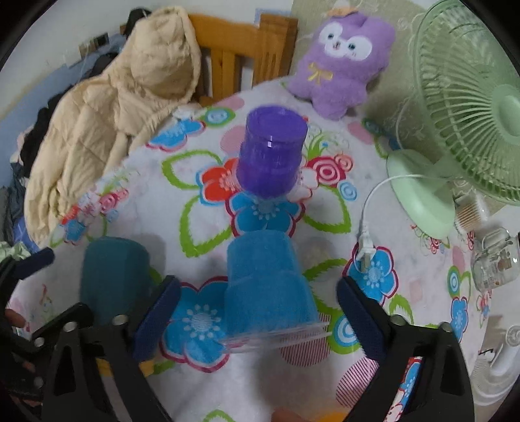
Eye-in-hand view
Prompt: What depth direction, closer to the camera or farther from it, takes the purple cup at (271, 147) to the purple plush at (318, 78)?
Response: farther

Prompt: Image-space vertical direction needed to move the purple cup at (271, 147) onto the purple plush at (318, 78): up or down?
Response: up

Prompt: Is the purple cup at (271, 147) over 3 inches across? True or false?
Response: false

